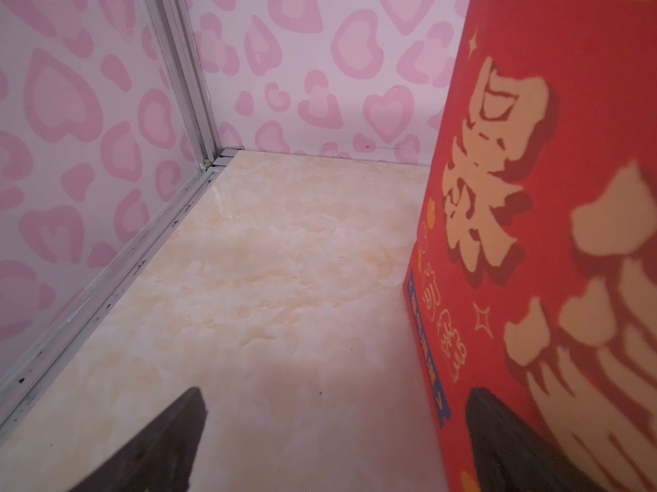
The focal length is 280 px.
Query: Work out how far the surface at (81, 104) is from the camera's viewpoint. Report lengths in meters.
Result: 0.287 metres
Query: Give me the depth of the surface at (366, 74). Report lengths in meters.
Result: 0.380 metres
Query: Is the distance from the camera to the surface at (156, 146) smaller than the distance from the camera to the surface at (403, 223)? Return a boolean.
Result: False
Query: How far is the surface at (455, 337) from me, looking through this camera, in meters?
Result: 0.142 metres
